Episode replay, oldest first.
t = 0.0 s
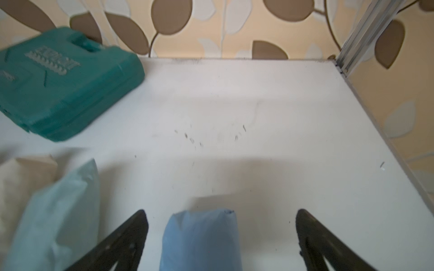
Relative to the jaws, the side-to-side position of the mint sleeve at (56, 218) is 13.8 cm left.
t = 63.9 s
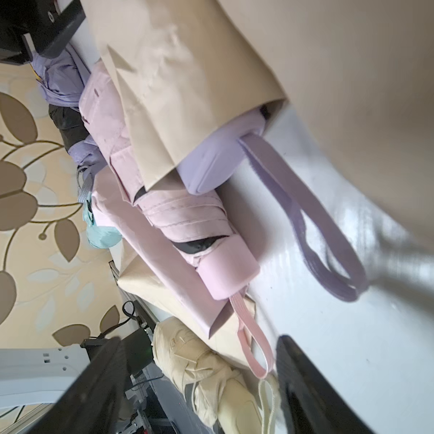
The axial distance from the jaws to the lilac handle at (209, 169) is 2.6 cm.
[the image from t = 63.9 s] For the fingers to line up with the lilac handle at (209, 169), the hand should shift 0.4 cm right.
